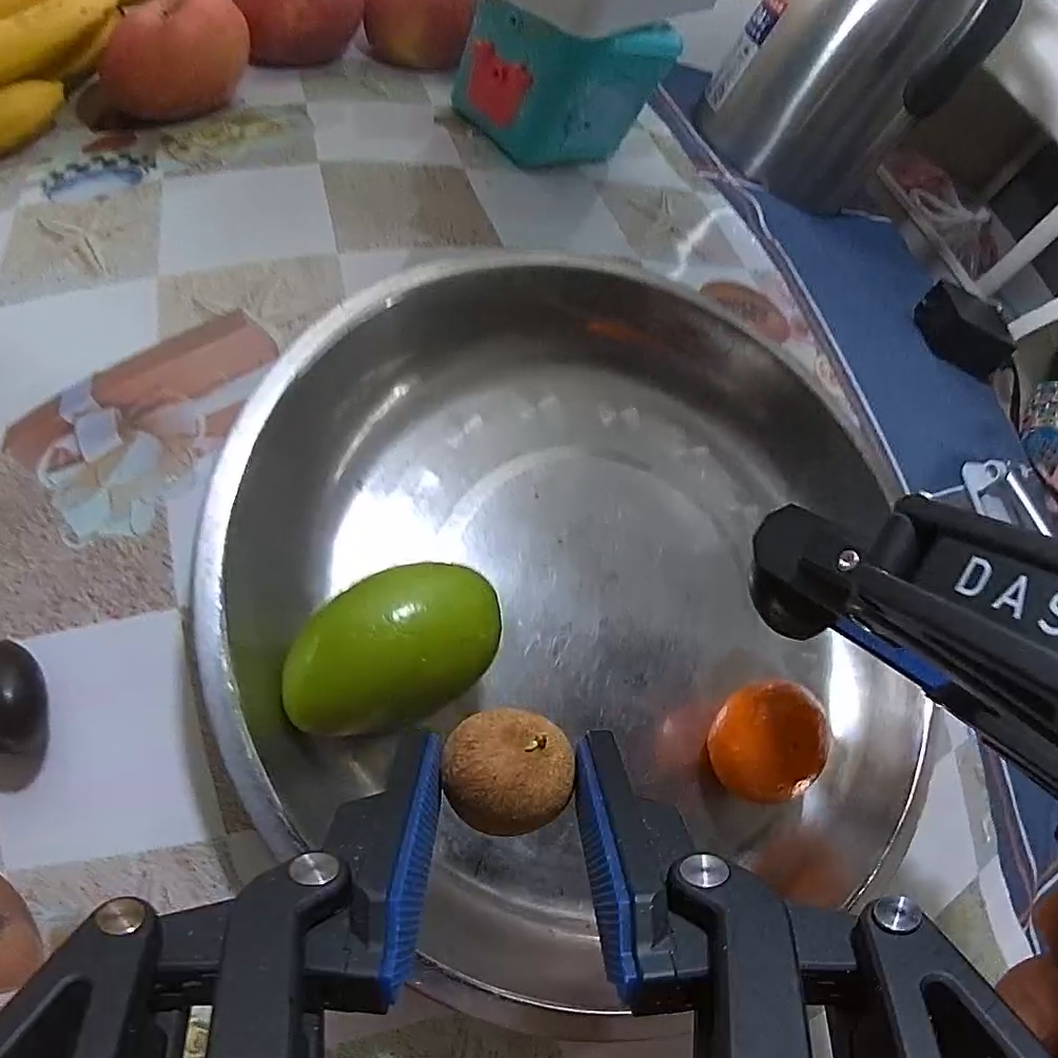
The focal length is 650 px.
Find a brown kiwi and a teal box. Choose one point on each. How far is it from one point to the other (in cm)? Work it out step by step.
Brown kiwi: pixel (508, 770), depth: about 10.8 cm
Teal box: pixel (553, 89), depth: about 22.3 cm
Gap across the image: about 24.6 cm
Depth gap = 22.3 - 10.8 = 11.5 cm
Straight-line distance = sqrt(gap across the image^2 + depth gap^2) = sqrt(24.6^2 + 11.5^2) = 27.2 cm
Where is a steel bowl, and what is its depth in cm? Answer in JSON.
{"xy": [385, 320], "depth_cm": 17.6}
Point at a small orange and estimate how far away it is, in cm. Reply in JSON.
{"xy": [766, 742], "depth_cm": 16.6}
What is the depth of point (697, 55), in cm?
38.8
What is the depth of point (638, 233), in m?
0.270
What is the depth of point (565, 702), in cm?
18.4
